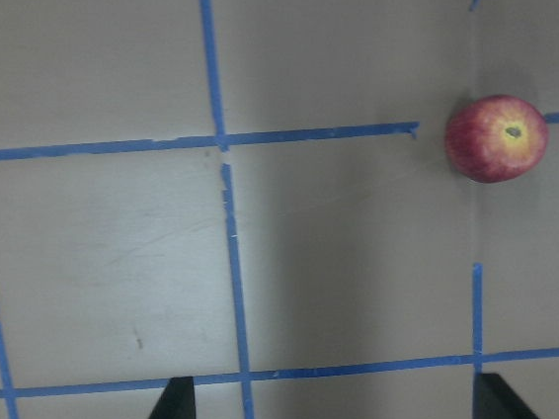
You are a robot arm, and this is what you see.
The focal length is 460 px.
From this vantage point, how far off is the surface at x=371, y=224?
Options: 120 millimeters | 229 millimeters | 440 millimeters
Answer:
440 millimeters
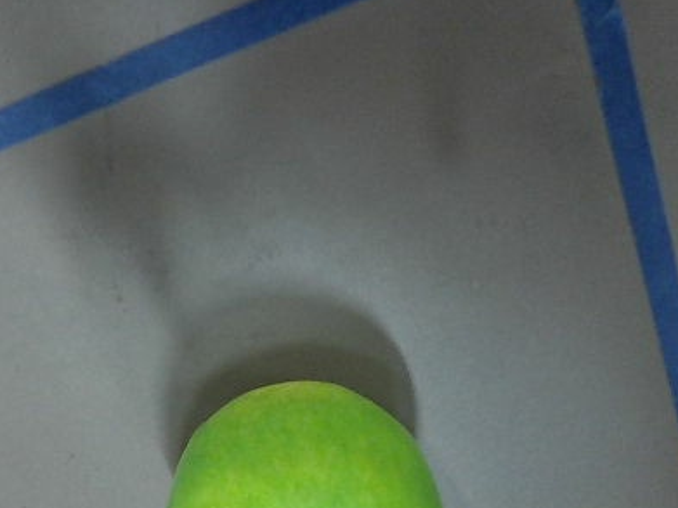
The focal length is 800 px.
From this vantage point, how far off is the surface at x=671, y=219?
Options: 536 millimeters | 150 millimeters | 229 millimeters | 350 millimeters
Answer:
229 millimeters
